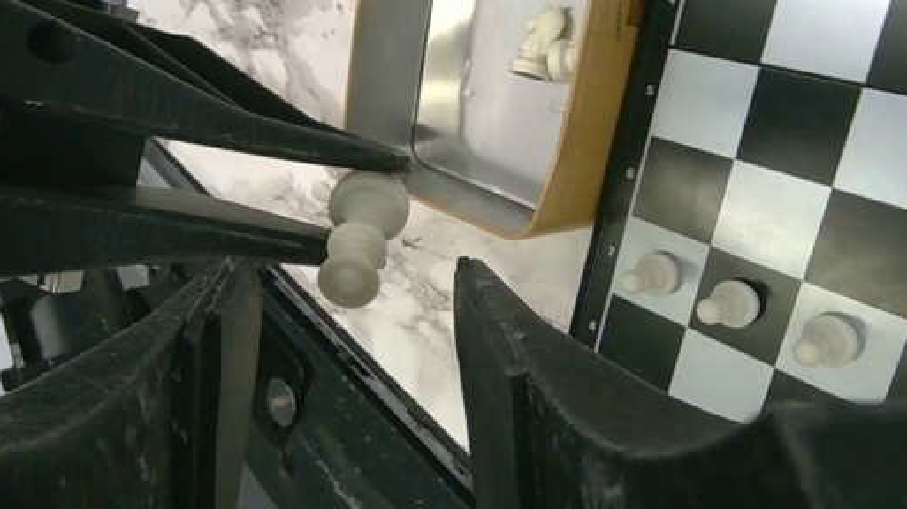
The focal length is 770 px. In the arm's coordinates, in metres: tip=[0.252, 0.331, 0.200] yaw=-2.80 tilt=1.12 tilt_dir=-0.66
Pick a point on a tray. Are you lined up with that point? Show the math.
Tray: at (504, 133)
Where the gripper would land, going straight down: (729, 222)
Offset right in the picture ≈ -0.106 m
Offset up in the picture ≈ 0.033 m
Picture right, in the arm's axes = (cos(yaw), sin(yaw)) = (cos(-2.80), sin(-2.80)) = (-0.942, -0.335)
Picture up, in the arm's axes = (-sin(yaw), cos(yaw)) = (0.335, -0.942)
Move = offset right · picture right + offset up · picture up = -0.106 · (-0.942, -0.335) + 0.033 · (0.335, -0.942) = (0.111, 0.004) m
Target = tip + move = (0.252, 0.331) + (0.111, 0.004) = (0.363, 0.335) m
Distance to move = √(0.111² + 0.004²) = 0.111 m
Lined up (within 0.02 m)? 0.111 ≥ 0.02, so no
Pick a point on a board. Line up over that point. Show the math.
Board: at (868, 159)
Where the gripper would land, going straight down: (729, 222)
Offset right in the picture ≈ 0.042 m
Offset up in the picture ≈ 0.021 m
Picture right, in the arm's axes = (cos(yaw), sin(yaw)) = (cos(-2.80), sin(-2.80)) = (-0.942, -0.335)
Picture up, in the arm's axes = (-sin(yaw), cos(yaw)) = (0.335, -0.942)
Move = offset right · picture right + offset up · picture up = 0.042 · (-0.942, -0.335) + 0.021 · (0.335, -0.942) = (-0.033, -0.034) m
Target = tip + move = (0.252, 0.331) + (-0.033, -0.034) = (0.219, 0.297) m
Distance to move = √((-0.033)² + (-0.034)²) = 0.047 m
Lined up already (within 0.02 m)? 0.047 ≥ 0.02, so no
